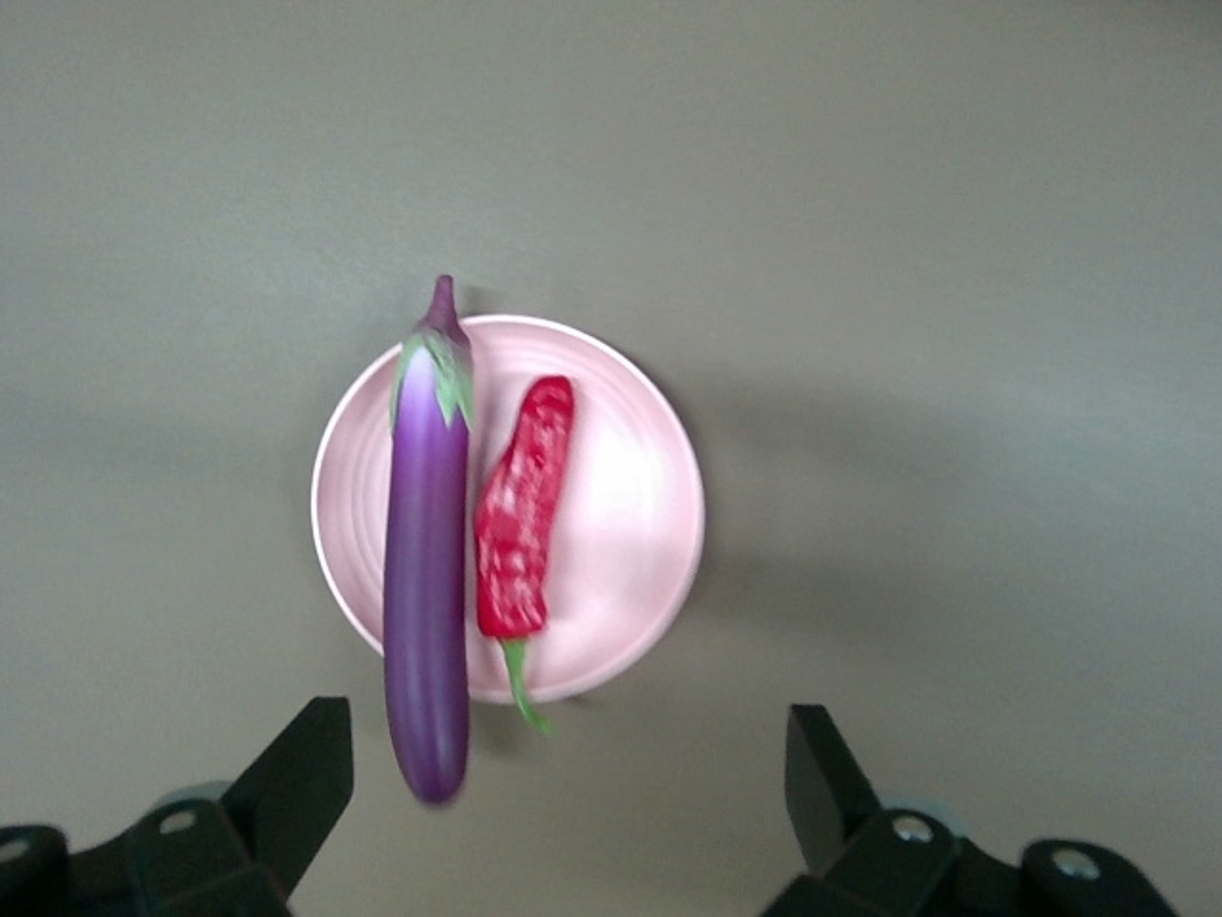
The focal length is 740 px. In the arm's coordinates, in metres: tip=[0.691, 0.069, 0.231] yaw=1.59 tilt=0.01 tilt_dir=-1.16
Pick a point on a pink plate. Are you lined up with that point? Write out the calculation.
Pink plate: at (631, 520)
Going straight down, the gripper lands at: (603, 544)
Offset right in the image ≈ 0.015 m
Offset up in the image ≈ 0.013 m
Image right, in the arm's axes = (cos(yaw), sin(yaw)) = (cos(1.59), sin(1.59)) = (-0.019, 1.000)
Image up, in the arm's axes = (-sin(yaw), cos(yaw)) = (-1.000, -0.019)
Move = offset right × image right + offset up × image up = 0.015 × (-0.019, 1.000) + 0.013 × (-1.000, -0.019) = (-0.013, 0.015) m
Target = tip + move = (0.691, 0.069) + (-0.013, 0.015) = (0.678, 0.084) m
Distance to move = √((-0.013)² + 0.015²) = 0.01985 m
Lined up (within 0.02 m)? 0.01985 < 0.02, so yes
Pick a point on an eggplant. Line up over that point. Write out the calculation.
Eggplant: at (434, 383)
Going straight down, the gripper lands at: (603, 544)
Offset right in the image ≈ -0.072 m
Offset up in the image ≈ 0.085 m
Image right, in the arm's axes = (cos(yaw), sin(yaw)) = (cos(1.59), sin(1.59)) = (-0.019, 1.000)
Image up, in the arm's axes = (-sin(yaw), cos(yaw)) = (-1.000, -0.019)
Move = offset right × image right + offset up × image up = -0.072 × (-0.019, 1.000) + 0.085 × (-1.000, -0.019) = (-0.084, -0.074) m
Target = tip + move = (0.691, 0.069) + (-0.084, -0.074) = (0.607, -0.005) m
Distance to move = √((-0.084)² + (-0.074)²) = 0.112 m
Already lined up (within 0.02 m)? 0.112 ≥ 0.02, so no
